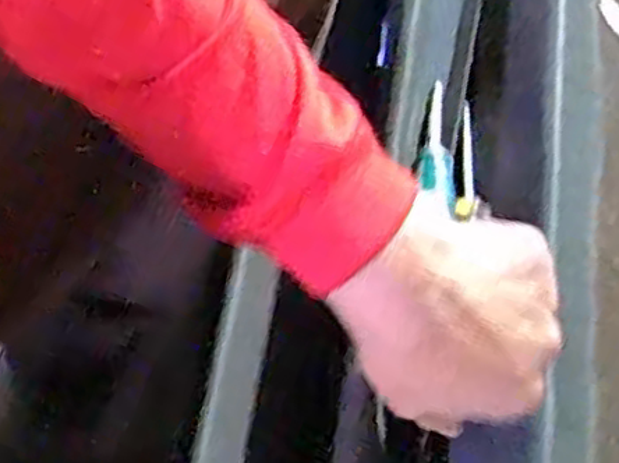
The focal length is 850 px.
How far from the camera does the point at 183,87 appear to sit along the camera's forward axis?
0.299 m

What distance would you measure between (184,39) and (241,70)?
0.075 ft

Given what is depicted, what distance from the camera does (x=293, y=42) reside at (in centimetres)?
31.6

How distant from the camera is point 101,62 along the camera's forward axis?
298mm

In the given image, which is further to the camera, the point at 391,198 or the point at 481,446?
the point at 481,446

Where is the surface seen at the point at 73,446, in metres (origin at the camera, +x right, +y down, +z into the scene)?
(-0.191, 0.174, 0.663)

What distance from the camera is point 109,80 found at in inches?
11.93

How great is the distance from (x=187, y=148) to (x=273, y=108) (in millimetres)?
36

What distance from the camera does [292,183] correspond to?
30.8cm

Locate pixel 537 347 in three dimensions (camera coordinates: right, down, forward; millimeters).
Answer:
(92, 48, 364)

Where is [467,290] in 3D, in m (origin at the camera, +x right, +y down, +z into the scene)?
(0.058, 0.023, 0.332)

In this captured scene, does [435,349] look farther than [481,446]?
No

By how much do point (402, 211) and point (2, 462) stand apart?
0.481 m

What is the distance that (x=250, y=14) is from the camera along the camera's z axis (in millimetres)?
307

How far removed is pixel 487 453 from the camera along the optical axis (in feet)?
1.347

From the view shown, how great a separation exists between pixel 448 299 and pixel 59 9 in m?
0.175

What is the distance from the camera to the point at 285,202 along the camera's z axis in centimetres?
31.3

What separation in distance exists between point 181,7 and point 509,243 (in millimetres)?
162

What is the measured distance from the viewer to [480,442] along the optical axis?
1.357 ft

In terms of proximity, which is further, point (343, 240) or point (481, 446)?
point (481, 446)

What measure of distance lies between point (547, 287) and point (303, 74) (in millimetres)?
144
